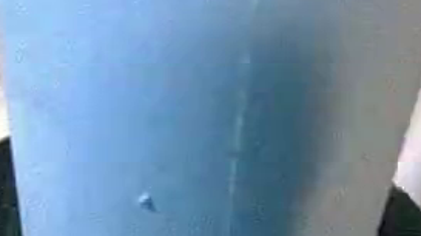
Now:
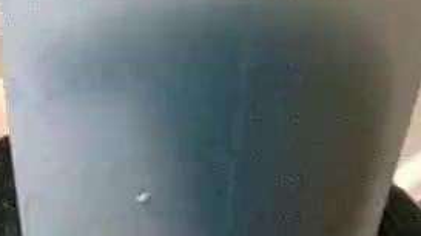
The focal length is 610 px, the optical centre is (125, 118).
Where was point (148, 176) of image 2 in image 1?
moved
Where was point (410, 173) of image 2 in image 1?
out of view
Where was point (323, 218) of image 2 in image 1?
on the gripper
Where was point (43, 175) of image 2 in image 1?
on the gripper
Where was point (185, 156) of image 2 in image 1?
moved
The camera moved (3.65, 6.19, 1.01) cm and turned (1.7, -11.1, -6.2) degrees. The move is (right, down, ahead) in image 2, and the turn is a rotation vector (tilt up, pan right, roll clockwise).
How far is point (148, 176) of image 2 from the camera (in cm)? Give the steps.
Match in image 1: it moved, so can't triangulate
Estimated depth ≈ 5.5 cm
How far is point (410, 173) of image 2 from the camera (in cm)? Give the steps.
Match in image 1: out of view, so can't triangulate
Estimated depth ≈ 23.6 cm
